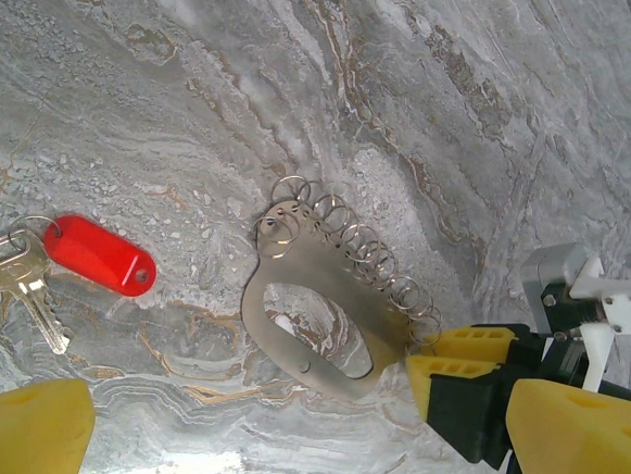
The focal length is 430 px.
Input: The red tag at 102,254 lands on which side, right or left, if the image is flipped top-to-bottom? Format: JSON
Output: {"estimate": "left"}
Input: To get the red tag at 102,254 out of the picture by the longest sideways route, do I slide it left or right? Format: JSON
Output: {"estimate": "right"}
